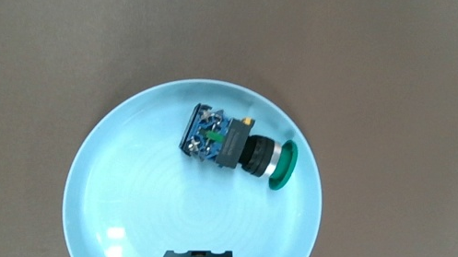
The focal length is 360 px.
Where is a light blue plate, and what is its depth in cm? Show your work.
Pixel: (141, 200)
Endpoints: (64, 197), (320, 192)
Apparent span = √((320 - 64)² + (197 - 192)²) = 256 px
Actual span ≈ 18.1 cm
Depth = focal length · actual span / apparent span = 360 · 18.1 / 256 = 25.5 cm
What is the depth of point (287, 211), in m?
0.28
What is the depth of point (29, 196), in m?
0.24
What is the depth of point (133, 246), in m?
0.26
